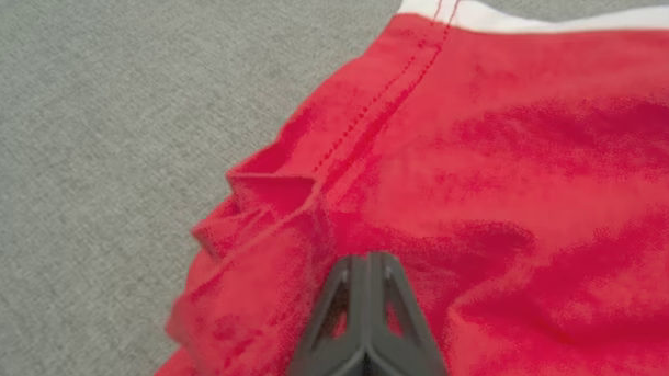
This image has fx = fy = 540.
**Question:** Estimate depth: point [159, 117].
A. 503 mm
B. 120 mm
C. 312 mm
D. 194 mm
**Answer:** D. 194 mm

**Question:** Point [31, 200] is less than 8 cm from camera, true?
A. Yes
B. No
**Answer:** B. No

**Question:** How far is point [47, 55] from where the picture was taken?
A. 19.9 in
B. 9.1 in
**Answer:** B. 9.1 in

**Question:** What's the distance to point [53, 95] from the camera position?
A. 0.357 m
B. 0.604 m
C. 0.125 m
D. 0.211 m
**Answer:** D. 0.211 m

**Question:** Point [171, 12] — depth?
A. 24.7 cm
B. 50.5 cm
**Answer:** A. 24.7 cm

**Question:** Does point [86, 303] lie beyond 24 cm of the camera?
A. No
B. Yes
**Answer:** A. No

